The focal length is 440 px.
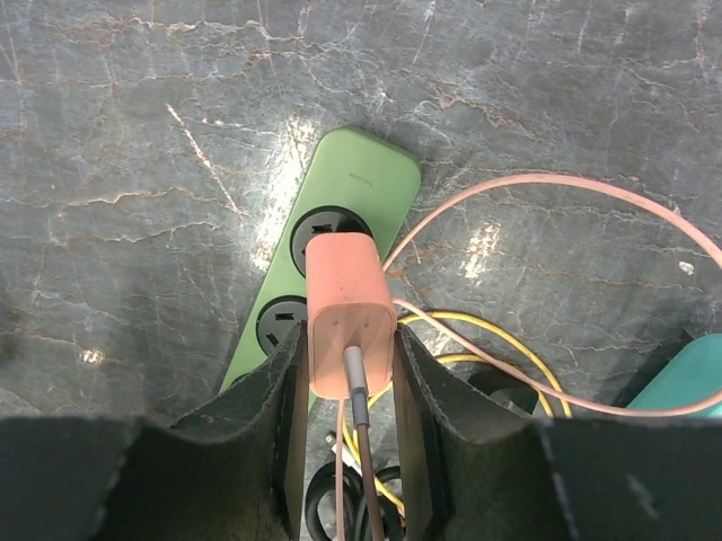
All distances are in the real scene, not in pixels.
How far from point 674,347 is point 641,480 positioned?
0.23m

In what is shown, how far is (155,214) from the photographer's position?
226mm

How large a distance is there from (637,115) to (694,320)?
10.3 cm

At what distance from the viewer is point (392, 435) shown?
25.1cm

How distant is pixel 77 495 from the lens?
30 millimetres

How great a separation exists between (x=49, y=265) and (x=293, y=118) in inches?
6.39

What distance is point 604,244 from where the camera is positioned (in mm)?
204

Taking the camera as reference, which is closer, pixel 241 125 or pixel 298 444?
pixel 298 444

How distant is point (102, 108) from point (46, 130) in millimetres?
33

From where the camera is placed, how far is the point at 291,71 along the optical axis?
0.20 m

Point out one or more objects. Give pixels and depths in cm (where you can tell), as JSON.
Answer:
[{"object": "pink plug", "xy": [348, 282], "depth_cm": 14.0}, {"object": "cord", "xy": [359, 418]}]

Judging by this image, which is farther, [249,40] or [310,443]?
[310,443]

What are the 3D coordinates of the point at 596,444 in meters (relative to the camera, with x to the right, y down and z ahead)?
(0.018, 0.013, 0.033)

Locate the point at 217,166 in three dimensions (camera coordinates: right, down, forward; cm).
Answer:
(-6.9, -5.1, 21.5)

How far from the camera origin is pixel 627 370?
0.728 ft

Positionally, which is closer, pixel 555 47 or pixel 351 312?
pixel 351 312

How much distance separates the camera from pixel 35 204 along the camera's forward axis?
0.23 metres

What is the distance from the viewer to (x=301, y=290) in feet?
0.65
